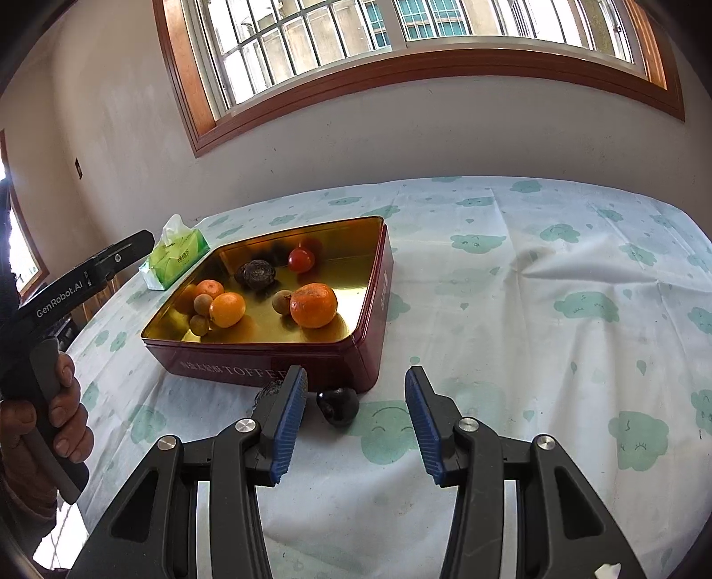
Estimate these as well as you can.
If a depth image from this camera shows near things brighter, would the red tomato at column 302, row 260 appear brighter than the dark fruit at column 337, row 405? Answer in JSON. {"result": "no"}
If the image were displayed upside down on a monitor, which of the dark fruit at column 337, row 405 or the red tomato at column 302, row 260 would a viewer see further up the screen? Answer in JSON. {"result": "the dark fruit"}
